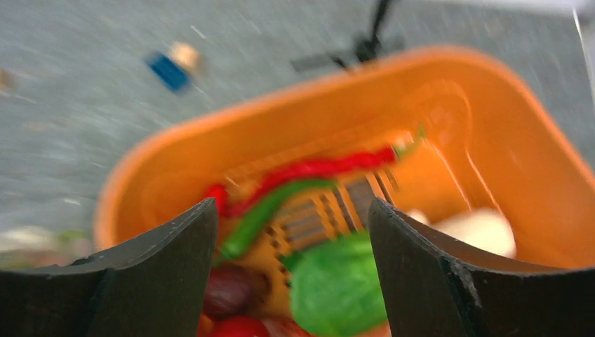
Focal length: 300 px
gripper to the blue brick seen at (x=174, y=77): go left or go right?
From what I can see, left.
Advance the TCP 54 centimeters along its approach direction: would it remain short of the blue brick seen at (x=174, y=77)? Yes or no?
No.
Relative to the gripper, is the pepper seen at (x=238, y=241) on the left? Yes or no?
Yes.
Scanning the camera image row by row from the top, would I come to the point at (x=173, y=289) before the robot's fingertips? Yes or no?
No.
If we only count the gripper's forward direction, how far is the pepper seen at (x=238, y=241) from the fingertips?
Still 0.071 meters.
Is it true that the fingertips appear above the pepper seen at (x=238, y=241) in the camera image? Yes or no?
Yes.
